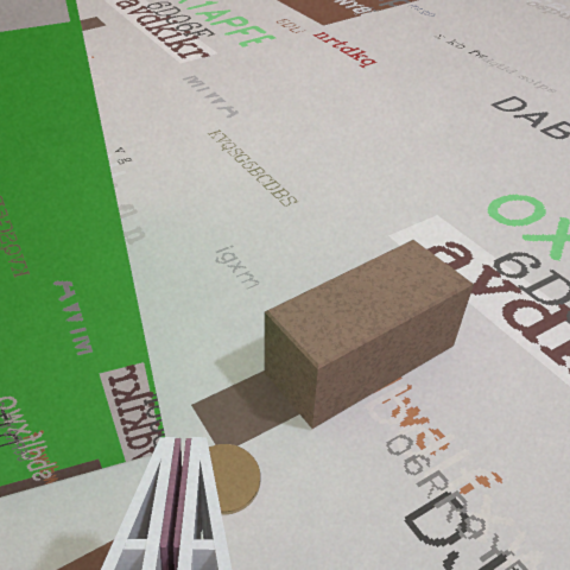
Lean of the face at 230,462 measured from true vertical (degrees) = 90
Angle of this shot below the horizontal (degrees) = 44
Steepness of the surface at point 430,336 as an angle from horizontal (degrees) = 90
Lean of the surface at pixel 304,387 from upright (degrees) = 0
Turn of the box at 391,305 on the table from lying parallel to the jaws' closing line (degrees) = 32
